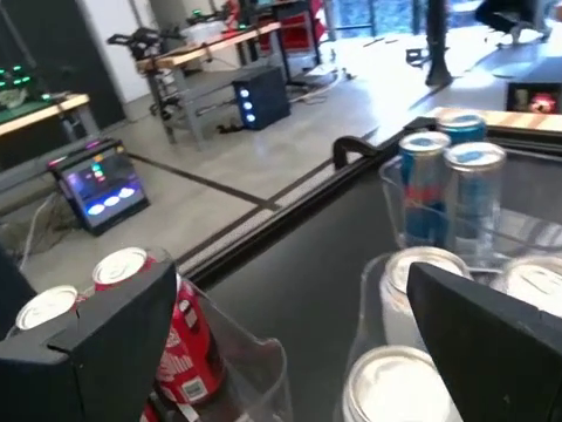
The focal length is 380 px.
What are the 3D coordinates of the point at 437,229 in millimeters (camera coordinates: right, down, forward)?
(183, 22, 457)

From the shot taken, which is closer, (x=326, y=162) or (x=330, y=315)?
(x=330, y=315)

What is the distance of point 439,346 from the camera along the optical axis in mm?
92

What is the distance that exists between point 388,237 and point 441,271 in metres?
0.446

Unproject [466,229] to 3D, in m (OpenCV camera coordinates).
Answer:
(0.197, 0.020, 0.416)

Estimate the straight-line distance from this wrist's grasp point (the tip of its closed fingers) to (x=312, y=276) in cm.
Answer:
39.3

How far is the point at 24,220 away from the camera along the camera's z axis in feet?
9.292

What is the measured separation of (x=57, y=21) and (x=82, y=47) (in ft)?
1.044

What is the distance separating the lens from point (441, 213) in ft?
1.449

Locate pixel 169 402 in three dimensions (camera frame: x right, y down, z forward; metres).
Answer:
(-0.109, 0.185, 0.357)

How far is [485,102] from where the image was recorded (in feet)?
10.161

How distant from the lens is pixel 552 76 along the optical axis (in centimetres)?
193.3

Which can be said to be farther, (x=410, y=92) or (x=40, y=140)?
(x=410, y=92)

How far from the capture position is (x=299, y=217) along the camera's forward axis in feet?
2.033

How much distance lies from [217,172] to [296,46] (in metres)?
2.167

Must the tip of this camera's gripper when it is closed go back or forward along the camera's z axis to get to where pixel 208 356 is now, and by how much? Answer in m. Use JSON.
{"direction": "forward", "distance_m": 0.238}

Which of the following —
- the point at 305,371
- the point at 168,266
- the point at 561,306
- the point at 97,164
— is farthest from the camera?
the point at 97,164

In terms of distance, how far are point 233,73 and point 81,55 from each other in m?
1.807

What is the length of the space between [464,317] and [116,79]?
4.972m

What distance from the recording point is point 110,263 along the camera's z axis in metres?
0.370

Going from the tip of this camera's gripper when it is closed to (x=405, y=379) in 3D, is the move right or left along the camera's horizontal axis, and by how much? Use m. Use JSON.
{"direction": "right", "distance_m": 0.063}

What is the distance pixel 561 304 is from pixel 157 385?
32.6cm

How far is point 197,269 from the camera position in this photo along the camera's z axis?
0.529 m

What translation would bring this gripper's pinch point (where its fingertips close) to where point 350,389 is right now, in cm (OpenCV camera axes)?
(3.5, 7.9, 10.2)

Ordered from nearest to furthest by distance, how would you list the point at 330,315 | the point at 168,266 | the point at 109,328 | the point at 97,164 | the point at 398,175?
1. the point at 109,328
2. the point at 168,266
3. the point at 330,315
4. the point at 398,175
5. the point at 97,164

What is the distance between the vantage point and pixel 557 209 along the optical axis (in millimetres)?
507

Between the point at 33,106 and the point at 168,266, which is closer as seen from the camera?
the point at 168,266
